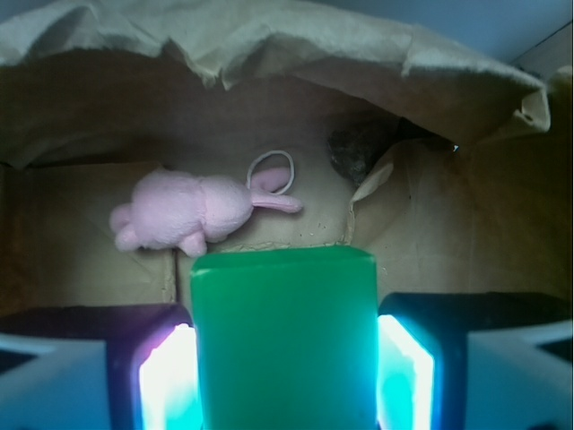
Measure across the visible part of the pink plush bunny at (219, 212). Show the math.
True span ≈ 11.9 cm
Edges: (110, 214), (299, 211)
Span in pixels = √((299 - 110)² + (214 - 211)²) = 189 px
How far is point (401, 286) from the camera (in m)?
0.204
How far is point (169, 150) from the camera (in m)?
0.198
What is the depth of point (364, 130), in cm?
19.0
